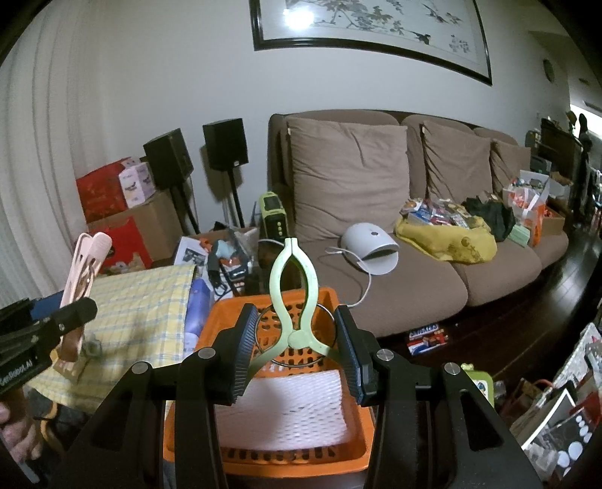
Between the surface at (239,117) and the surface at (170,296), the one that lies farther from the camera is the surface at (239,117).
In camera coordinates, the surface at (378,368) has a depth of 0.071 m.
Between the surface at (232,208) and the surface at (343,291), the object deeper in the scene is the surface at (232,208).
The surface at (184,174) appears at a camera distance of 0.860 m.
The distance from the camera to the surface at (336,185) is 0.874 m.
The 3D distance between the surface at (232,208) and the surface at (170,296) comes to 0.888 m.
